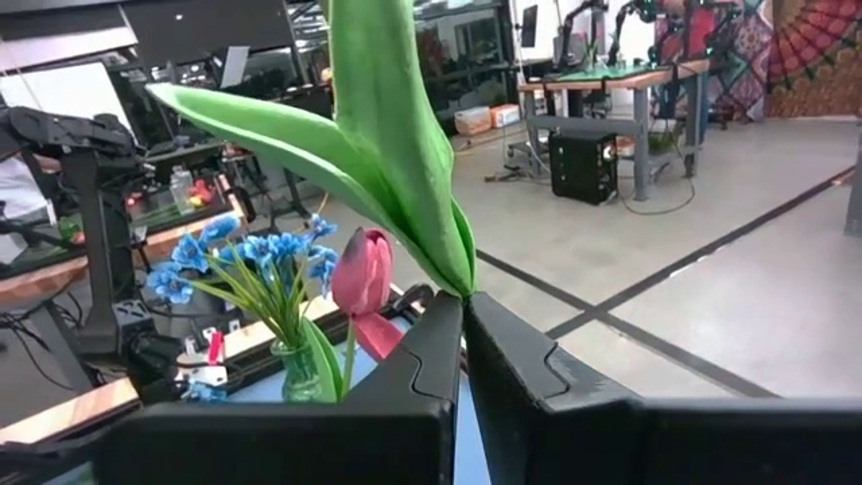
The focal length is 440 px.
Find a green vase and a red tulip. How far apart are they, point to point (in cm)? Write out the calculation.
Green vase: at (301, 390), depth ≈ 49.6 cm
Red tulip: at (364, 268), depth ≈ 22.5 cm
Difference in the image plane ≈ 19.3 cm
Depth difference = 49.6 − 22.5 = 27.1 cm
Straight-line distance = √(difference in the image plane² + depth difference²) = √(19.3² + 27.1²) = 33.3 cm
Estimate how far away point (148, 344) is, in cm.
56.6
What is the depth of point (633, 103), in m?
3.069
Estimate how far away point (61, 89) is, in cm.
398.1
